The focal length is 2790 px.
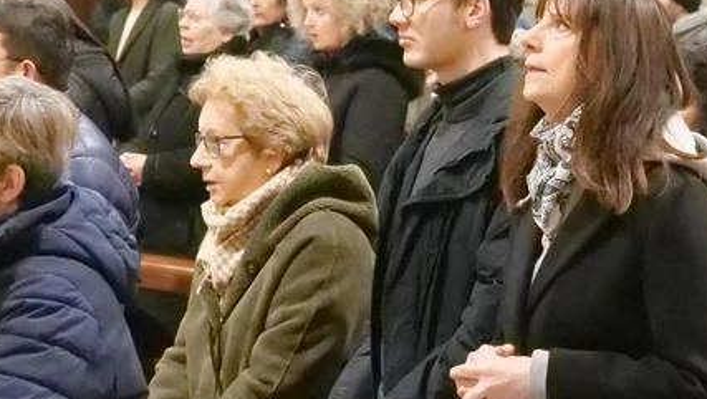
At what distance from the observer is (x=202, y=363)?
564cm

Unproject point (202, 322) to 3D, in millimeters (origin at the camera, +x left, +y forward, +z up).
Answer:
(306, 5661, -249)

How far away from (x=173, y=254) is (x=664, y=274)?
5190 millimetres

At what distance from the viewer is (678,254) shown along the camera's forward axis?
14.3 feet

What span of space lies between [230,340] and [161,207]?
152 inches

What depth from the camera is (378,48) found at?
7.84m

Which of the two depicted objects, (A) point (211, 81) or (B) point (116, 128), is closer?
(A) point (211, 81)

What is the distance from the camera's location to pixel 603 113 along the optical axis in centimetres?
440

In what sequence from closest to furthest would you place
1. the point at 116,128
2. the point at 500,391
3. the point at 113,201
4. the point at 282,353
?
the point at 500,391, the point at 282,353, the point at 113,201, the point at 116,128

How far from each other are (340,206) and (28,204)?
0.99 metres

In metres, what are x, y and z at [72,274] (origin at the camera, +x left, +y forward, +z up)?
(0.46, 4.52, -0.12)

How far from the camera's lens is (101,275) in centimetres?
459

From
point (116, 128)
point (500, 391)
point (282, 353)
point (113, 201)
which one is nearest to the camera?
point (500, 391)

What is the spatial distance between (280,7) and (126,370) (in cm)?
525

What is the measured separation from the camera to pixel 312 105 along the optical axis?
18.4 ft

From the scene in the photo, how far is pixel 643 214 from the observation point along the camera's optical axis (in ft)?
14.4

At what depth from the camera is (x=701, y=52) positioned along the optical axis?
19.4 feet

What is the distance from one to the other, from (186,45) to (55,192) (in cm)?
466

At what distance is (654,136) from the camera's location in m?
4.41

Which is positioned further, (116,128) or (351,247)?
(116,128)

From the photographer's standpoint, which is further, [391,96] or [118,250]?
[391,96]

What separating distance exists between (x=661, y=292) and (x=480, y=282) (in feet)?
1.69

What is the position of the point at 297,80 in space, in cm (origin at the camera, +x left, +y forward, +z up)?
(11, 566, 24)
